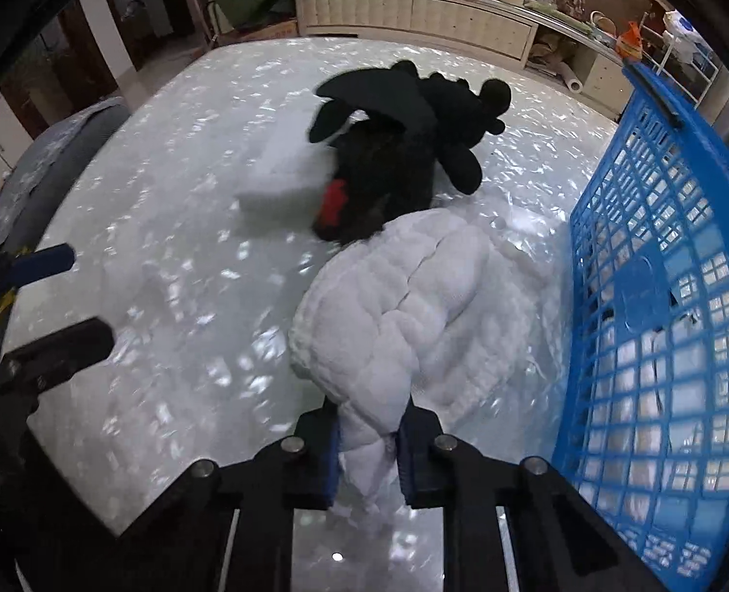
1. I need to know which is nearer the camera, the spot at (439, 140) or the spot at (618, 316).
The spot at (618, 316)
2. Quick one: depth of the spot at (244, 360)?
132 mm
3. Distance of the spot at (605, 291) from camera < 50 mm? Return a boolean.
False
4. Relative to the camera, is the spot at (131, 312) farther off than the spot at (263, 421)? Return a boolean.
True
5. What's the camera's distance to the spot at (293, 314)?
140 mm
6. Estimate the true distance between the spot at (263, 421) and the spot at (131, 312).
110 mm
